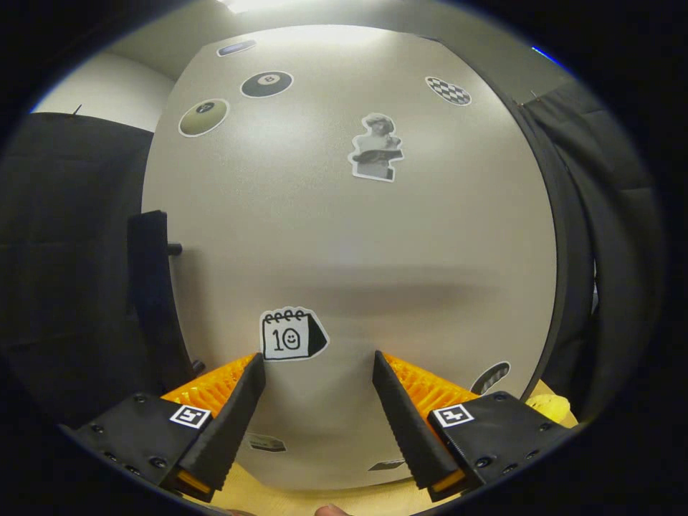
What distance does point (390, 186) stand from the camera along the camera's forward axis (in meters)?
0.14

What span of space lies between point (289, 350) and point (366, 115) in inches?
7.97

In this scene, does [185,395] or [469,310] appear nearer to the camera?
[185,395]

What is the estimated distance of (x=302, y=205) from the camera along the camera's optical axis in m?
0.14

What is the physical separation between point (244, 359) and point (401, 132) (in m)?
0.21

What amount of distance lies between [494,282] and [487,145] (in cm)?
14.0

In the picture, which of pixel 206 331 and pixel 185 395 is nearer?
pixel 185 395

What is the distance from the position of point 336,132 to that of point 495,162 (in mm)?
145

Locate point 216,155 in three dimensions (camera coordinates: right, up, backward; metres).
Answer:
(-0.092, 0.088, -0.133)

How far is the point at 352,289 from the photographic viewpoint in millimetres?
139

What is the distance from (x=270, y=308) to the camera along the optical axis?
0.13 metres

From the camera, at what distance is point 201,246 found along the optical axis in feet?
0.42

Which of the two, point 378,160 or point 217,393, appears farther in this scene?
point 378,160

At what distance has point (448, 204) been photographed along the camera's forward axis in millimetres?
148

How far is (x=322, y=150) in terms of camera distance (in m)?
0.14

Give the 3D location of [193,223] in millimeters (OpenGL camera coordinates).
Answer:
(-102, 28, -129)

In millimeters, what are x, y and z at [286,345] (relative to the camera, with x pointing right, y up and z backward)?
(-36, -64, -133)

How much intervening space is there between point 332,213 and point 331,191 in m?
0.02

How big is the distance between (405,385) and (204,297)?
0.14 m

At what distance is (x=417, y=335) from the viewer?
14.2 centimetres

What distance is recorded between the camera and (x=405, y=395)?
0.09m
